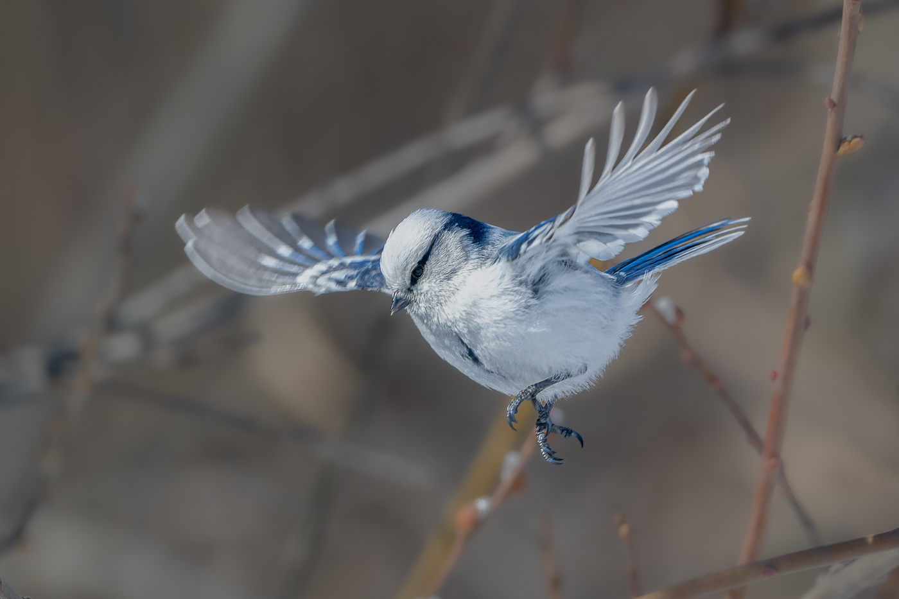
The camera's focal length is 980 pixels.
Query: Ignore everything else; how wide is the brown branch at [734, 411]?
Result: Approximately 0.4 cm
